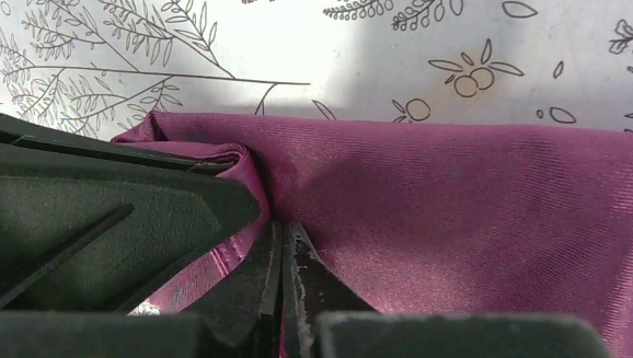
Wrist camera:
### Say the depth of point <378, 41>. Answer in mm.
114 mm

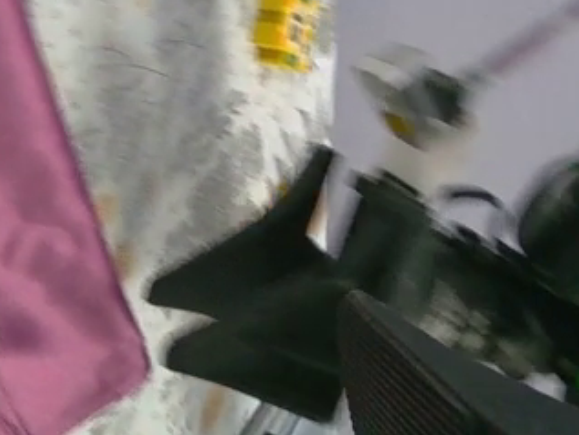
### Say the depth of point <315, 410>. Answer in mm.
346 mm

